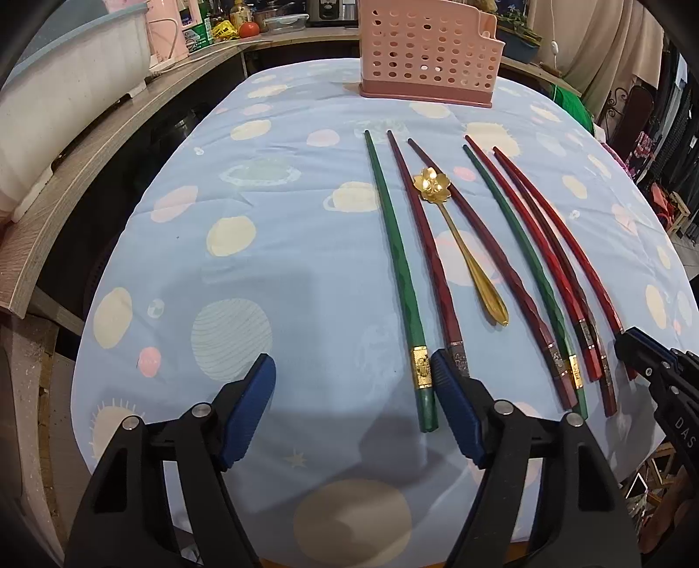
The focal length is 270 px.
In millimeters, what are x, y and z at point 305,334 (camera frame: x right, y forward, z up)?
(-22, 130, -25)

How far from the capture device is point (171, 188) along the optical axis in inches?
7.80

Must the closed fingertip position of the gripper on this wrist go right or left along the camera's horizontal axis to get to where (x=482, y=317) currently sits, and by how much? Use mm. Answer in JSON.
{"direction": "right", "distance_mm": 71}

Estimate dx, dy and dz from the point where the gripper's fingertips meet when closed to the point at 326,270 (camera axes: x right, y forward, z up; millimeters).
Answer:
(-13, 18, 42)

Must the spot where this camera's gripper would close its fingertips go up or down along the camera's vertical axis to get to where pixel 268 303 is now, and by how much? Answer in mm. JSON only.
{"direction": "up", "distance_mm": 24}

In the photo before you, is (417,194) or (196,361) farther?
(417,194)

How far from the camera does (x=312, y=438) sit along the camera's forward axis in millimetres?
105

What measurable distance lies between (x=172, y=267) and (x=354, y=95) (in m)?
0.29

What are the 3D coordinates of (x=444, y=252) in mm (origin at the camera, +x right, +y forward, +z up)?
(56, 154, 18)

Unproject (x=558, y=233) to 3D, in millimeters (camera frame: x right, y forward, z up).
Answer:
(164, 162, 40)

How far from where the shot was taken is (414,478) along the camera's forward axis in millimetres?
93

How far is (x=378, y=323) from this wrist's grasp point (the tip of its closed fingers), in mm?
21

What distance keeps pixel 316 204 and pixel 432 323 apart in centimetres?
10.7

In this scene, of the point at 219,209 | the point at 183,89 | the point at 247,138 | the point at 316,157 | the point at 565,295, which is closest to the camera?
the point at 565,295

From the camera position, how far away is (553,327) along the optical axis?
0.409ft

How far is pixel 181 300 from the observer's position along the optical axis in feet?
0.46

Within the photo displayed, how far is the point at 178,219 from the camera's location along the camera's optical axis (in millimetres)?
176

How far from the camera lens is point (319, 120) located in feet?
0.79

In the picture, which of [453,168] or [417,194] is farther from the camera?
[453,168]

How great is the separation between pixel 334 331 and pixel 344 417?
0.139 ft

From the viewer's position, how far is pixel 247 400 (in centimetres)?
8.5

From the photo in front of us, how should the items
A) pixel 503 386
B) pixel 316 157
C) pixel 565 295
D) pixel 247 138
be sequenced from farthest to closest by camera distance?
pixel 247 138
pixel 316 157
pixel 565 295
pixel 503 386

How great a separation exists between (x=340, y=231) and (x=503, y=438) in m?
0.14

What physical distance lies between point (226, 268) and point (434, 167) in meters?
0.17

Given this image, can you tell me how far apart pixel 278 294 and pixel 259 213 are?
0.220 ft

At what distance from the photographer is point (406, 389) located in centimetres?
11.5

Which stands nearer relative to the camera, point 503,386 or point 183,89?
point 503,386
